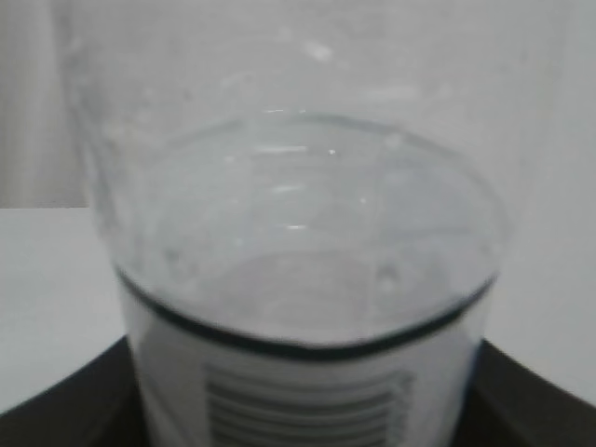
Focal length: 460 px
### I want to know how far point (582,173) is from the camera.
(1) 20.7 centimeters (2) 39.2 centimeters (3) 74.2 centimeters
2

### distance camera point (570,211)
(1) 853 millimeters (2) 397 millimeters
2

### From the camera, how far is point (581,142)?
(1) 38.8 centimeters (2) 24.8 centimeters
1

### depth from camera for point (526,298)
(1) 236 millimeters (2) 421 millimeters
2

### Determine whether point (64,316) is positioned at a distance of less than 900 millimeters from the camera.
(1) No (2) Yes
2

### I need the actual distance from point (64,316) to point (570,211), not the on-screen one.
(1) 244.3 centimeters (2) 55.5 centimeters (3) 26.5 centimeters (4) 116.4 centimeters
2

